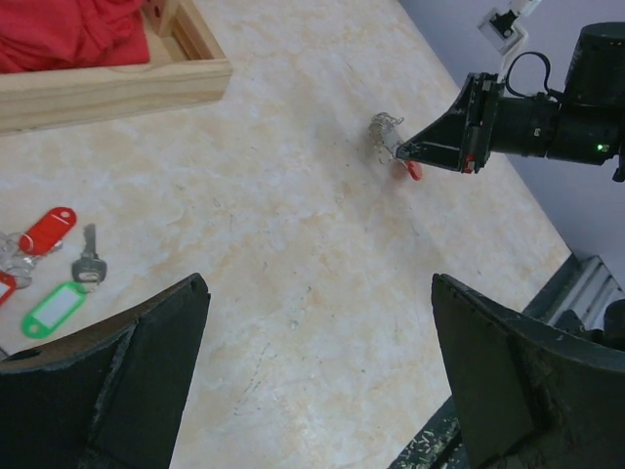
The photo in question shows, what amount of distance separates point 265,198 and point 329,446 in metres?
0.26

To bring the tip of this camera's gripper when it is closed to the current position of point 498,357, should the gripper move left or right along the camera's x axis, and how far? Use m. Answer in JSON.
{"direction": "right", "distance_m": 0.043}

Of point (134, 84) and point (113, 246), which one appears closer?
point (113, 246)

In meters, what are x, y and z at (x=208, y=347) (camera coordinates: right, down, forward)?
(-0.095, 0.097, 0.330)

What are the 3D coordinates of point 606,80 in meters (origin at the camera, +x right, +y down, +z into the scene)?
(0.244, -0.130, 0.318)

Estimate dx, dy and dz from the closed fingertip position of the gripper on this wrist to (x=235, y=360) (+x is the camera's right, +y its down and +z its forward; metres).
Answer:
(-0.073, 0.091, 0.188)

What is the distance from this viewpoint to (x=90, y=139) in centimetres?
35.2

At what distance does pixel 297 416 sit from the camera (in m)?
0.34

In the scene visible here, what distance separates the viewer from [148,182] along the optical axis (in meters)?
0.36

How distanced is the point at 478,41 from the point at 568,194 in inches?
14.26

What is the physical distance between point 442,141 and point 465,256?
0.21 m

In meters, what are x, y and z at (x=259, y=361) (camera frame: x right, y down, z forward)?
(-0.053, 0.115, 0.347)

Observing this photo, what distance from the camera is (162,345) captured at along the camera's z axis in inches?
4.18

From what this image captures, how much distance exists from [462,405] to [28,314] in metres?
0.30

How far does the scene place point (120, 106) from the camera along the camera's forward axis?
363 mm

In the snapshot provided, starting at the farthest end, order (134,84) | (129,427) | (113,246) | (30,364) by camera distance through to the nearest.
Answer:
(134,84)
(113,246)
(129,427)
(30,364)

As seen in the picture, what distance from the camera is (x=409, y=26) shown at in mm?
773

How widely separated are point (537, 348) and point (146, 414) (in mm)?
95

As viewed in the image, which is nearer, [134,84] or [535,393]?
[535,393]

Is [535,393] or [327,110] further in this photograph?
[327,110]

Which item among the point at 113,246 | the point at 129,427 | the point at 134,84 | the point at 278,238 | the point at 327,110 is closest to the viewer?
the point at 129,427

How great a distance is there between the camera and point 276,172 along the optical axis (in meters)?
0.45

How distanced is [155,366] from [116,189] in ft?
0.96

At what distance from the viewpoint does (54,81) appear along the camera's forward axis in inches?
11.94

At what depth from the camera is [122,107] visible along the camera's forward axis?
36.6 centimetres

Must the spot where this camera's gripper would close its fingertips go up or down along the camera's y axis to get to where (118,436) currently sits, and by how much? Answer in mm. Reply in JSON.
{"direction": "down", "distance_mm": 26}

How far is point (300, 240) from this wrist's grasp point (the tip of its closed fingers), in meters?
0.28
